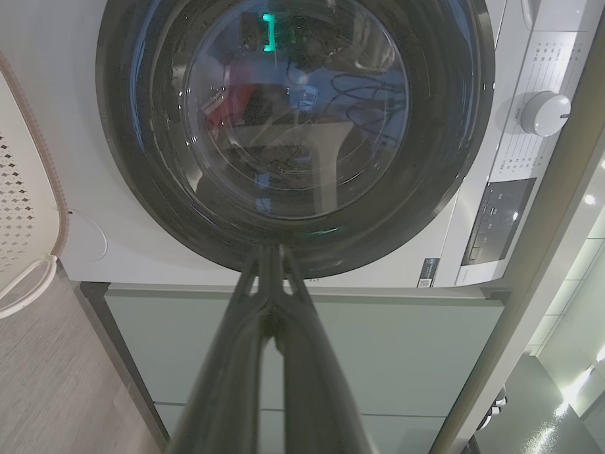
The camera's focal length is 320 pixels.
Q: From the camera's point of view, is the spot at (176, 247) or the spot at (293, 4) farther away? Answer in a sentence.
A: Between the spot at (176, 247) and the spot at (293, 4), the one that lies farther from the camera is the spot at (176, 247).
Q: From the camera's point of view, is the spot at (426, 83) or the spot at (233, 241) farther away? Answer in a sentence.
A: Between the spot at (426, 83) and the spot at (233, 241), the one that lies farther from the camera is the spot at (233, 241).
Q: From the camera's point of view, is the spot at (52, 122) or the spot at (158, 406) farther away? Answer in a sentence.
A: Between the spot at (52, 122) and the spot at (158, 406), the one that lies farther from the camera is the spot at (158, 406).
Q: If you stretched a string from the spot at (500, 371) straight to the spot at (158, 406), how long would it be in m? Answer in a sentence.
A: The real-world distance between the spot at (500, 371) and the spot at (158, 406) is approximately 0.845 m.
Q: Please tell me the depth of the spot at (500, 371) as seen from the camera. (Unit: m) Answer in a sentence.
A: The estimated depth of the spot at (500, 371) from the camera is 0.670 m.
